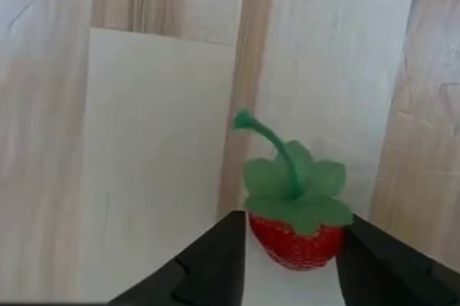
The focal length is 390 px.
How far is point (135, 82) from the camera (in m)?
0.11
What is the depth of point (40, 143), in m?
0.12
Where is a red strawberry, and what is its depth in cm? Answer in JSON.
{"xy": [303, 252], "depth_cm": 9.6}
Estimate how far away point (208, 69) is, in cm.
10.9
